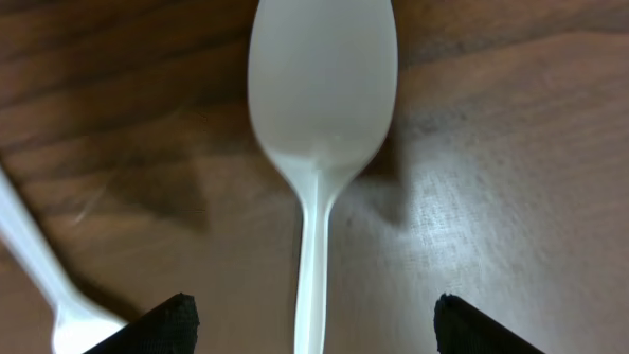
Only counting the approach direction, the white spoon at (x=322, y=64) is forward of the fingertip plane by 0.7 inches.
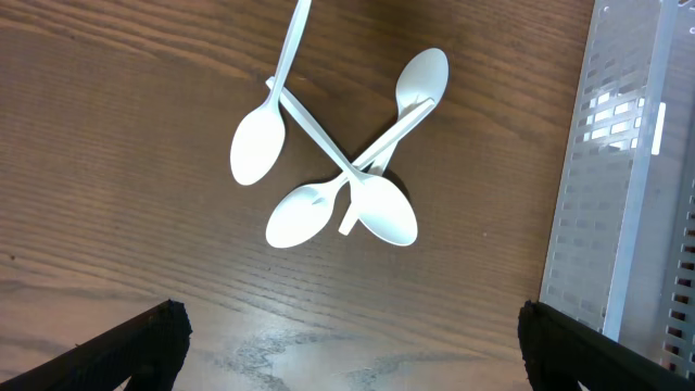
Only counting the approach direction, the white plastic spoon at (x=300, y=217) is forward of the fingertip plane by 6.5 inches.
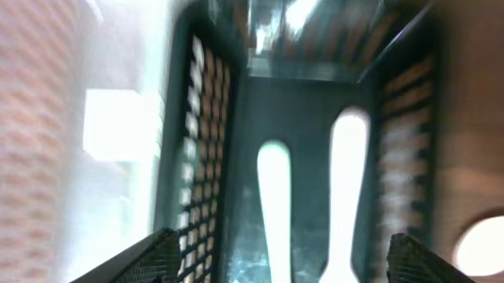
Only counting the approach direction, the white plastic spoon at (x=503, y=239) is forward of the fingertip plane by 3.7 inches.
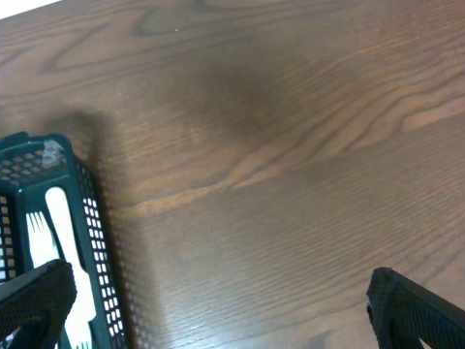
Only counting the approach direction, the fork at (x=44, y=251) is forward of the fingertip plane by 8.6 inches.
